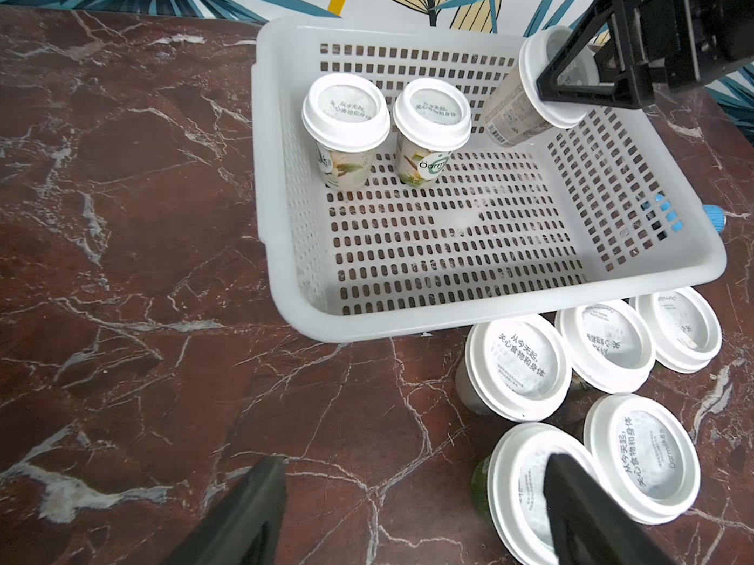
What's the sideways direction that gets the gripper in line with the lid at (431, 107)?
Answer:
right
Does the lid at (431, 107) need to move down or up in the image so that it reaches the white basket at (563, 221)?
Answer:
down
In this photo, is the gripper on the right or the left side of the white basket at (563, 221)?
Answer:
left
which way from the gripper is the yogurt jar at (344, 116) in the image, left or right?
Answer:
left
